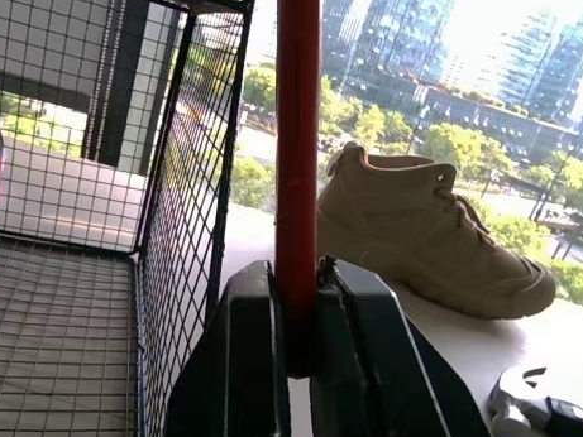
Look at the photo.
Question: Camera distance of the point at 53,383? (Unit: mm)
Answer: 247 mm.

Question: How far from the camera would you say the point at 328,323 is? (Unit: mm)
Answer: 75 mm.

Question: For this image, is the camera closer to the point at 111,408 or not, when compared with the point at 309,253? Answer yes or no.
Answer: No.

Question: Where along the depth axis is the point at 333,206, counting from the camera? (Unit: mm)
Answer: 515 mm.

